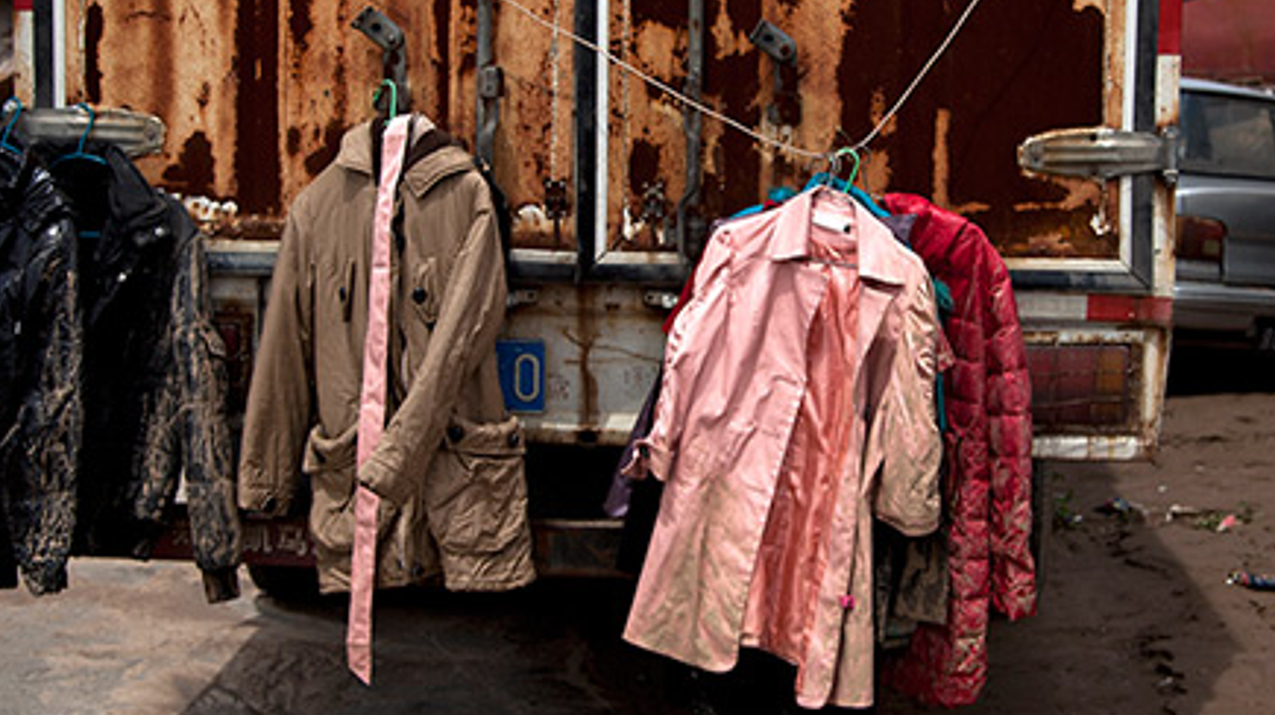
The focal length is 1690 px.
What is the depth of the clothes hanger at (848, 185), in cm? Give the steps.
Opposite edges: (805, 184), (890, 214)
Actual size ≈ 19.5 cm
Size in the image = √((890 − 805)² + (214 − 184)²) = 90 px
Distance from the camera = focal length × actual size / size in the image = 1690 × 19.5 / 90 = 366.2 cm
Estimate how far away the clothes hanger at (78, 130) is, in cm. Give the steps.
Opposite edges: (81, 103), (81, 162)
Actual size ≈ 13.1 cm
Size in the image = 162 − 103 = 59 px
Distance from the camera = focal length × actual size / size in the image = 1690 × 13.1 / 59 = 375.2 cm
